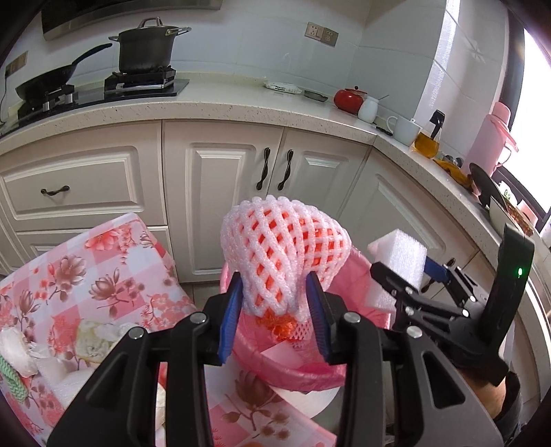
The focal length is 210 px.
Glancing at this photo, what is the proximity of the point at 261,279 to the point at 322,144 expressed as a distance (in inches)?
21.01

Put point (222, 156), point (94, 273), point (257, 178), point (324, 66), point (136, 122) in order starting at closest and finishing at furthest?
point (94, 273) → point (136, 122) → point (222, 156) → point (257, 178) → point (324, 66)

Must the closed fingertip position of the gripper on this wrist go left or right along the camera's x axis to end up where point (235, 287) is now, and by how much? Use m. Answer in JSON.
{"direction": "left", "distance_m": 0.019}

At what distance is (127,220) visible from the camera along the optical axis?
35.0 cm

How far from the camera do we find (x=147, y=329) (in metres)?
0.22

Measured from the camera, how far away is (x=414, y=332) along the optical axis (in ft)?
0.20

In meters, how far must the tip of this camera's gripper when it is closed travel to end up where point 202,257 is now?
0.67

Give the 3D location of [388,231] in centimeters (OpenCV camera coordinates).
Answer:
(33.9, 1.5, 56.9)

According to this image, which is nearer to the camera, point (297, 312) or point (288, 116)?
point (297, 312)

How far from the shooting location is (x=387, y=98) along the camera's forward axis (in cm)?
71.8

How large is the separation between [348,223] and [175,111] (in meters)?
0.65

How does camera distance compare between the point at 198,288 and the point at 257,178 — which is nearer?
the point at 257,178

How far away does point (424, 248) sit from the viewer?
0.20 m

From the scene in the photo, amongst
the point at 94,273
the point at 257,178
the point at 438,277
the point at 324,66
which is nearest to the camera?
the point at 438,277

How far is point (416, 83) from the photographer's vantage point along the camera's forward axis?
1.819 feet

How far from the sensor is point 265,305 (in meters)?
0.11

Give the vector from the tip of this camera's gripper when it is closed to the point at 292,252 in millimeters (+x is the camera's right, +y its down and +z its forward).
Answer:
(10, -21, -17)

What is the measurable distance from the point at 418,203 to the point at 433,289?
22.9cm

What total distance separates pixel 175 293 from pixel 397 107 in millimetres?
980

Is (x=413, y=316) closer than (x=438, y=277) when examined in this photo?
Yes

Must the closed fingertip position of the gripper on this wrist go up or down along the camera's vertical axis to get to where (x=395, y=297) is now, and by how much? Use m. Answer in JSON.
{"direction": "down", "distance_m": 0.024}

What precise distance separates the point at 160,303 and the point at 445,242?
588mm

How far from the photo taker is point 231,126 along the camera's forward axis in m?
0.45

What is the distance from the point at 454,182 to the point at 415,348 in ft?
2.18

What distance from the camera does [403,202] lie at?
51.1cm

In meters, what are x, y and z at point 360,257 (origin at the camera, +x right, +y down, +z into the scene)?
(0.139, 0.050, 0.323)

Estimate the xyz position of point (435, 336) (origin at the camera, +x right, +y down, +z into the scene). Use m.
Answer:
(0.112, 0.077, 0.101)
